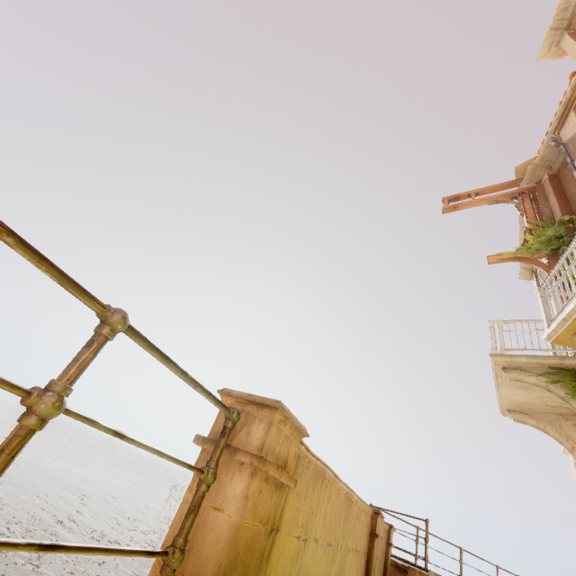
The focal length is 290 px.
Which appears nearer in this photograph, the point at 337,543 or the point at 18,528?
the point at 337,543

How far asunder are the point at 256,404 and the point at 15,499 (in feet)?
160

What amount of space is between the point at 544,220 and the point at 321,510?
11.7 metres

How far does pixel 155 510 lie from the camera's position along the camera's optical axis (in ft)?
194

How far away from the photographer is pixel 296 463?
8.25 feet

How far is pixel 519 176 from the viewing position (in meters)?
11.4

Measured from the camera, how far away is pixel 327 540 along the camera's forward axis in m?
3.25

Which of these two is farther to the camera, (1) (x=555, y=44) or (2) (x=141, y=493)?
(2) (x=141, y=493)

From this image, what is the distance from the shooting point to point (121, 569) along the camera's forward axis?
2627 cm

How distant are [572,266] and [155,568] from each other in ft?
22.1

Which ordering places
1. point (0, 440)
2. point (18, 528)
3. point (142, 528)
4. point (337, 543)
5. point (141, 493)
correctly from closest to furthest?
point (337, 543), point (18, 528), point (142, 528), point (0, 440), point (141, 493)

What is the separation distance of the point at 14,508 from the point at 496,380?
148ft

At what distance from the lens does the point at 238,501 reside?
170cm

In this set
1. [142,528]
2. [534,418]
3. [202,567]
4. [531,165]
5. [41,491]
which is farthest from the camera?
[142,528]

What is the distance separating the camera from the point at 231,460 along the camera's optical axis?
187 cm

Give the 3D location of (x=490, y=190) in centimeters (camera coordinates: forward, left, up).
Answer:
(1184, -831, 402)

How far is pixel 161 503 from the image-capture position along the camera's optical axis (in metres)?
71.4

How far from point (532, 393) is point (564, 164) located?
25.0 feet

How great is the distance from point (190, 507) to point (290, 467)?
0.83 metres

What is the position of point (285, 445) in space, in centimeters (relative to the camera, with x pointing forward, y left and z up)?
(212, 2, -116)

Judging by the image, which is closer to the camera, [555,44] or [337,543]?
[337,543]

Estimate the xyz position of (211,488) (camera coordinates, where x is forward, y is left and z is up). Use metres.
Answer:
(1.80, 0.48, -1.25)

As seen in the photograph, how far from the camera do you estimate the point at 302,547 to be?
2664 millimetres
